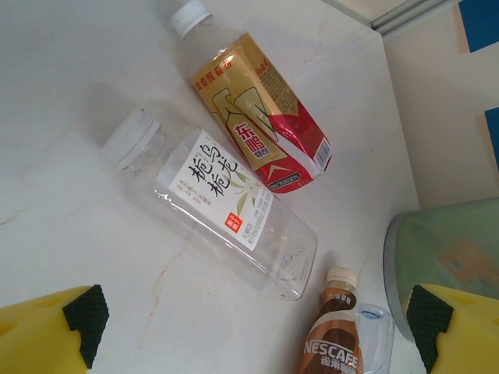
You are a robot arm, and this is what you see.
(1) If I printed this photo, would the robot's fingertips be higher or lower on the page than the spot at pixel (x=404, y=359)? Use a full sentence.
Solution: In the photo, the robot's fingertips appear higher than the spot at pixel (x=404, y=359).
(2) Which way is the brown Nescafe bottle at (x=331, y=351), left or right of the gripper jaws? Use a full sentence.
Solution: For alignment with the brown Nescafe bottle at (x=331, y=351), the direction of travel is right.
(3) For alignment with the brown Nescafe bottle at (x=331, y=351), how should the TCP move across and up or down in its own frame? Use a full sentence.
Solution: In the gripper's own frame, pointing the fingers straight at the brown Nescafe bottle at (x=331, y=351) calls for a shift of 0.072 m to the right and 0.184 m down.
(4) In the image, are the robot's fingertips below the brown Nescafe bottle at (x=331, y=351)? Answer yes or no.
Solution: No.
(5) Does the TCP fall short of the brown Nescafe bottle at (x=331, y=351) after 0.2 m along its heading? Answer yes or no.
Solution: no
